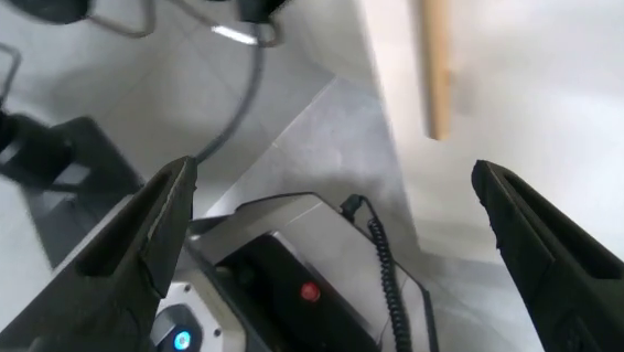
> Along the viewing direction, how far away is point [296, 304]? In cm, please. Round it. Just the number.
57
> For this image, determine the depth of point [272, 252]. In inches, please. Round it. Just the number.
24
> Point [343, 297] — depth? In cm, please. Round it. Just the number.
54
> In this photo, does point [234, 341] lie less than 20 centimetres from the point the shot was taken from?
No.
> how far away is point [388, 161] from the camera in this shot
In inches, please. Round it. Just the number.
34
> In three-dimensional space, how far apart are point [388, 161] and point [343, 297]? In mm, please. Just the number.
414
